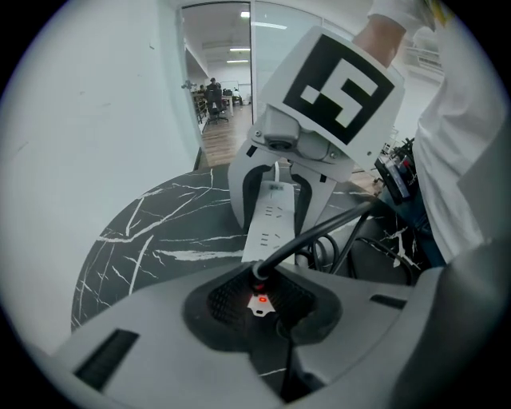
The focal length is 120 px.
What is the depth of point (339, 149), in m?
0.08
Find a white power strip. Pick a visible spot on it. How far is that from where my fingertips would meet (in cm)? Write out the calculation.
Where the fingertips would meet: pixel (263, 260), depth ≈ 11.0 cm
White power strip: pixel (272, 224), depth ≈ 14.3 cm
Ahead = object depth - fingertip depth = 14.3 - 11.0 = 3.3 cm
Right of the fingertips ≈ 1.3 cm
Down from the fingertips ≈ -2.9 cm
Straight-line distance = sqrt(ahead^2 + right^2 + down^2) = sqrt(3.3^2 + 1.3^2 + (-2.9)^2) = 4.6 cm
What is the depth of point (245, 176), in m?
0.12
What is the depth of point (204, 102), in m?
2.74
